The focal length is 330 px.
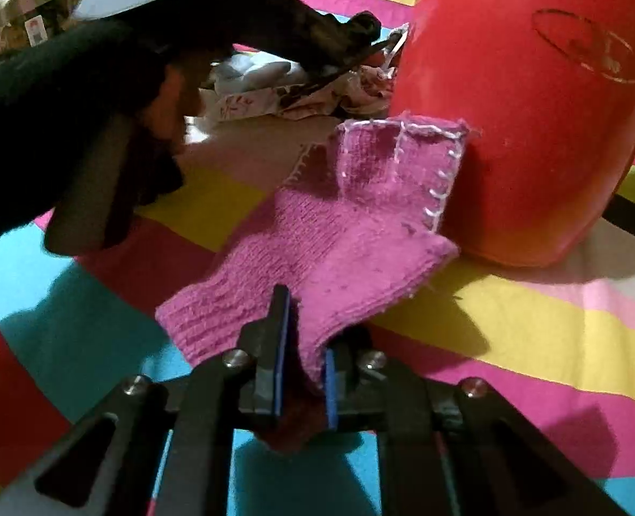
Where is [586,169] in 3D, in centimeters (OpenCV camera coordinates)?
(10.9, -3.0, 9.6)

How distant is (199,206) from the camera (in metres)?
0.173

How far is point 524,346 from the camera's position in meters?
0.134

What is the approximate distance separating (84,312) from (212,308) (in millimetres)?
73

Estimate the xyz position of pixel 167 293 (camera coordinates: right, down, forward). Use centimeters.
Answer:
(-7.0, 1.8, 14.3)

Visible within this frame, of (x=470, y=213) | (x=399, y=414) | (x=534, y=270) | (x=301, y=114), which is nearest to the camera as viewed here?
(x=399, y=414)

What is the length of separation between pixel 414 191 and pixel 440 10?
71 mm

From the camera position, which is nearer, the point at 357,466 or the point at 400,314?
the point at 357,466

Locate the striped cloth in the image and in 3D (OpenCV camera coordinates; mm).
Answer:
(542,348), at (110, 49, 132)

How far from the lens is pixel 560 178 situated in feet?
0.334

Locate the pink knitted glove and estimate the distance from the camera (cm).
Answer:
[327, 230], 14.2 cm

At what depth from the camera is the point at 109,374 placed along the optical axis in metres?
0.119

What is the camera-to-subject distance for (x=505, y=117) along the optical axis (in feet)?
0.309

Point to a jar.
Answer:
(28,10)

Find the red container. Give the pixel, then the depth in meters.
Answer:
[542, 64], 0.074 meters

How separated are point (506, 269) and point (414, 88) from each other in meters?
0.105

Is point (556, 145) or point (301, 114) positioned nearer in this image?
point (556, 145)

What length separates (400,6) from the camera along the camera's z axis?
0.312 m

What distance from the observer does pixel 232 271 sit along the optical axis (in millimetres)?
137

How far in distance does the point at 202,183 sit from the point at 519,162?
0.165 meters

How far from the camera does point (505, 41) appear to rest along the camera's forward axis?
0.076 m
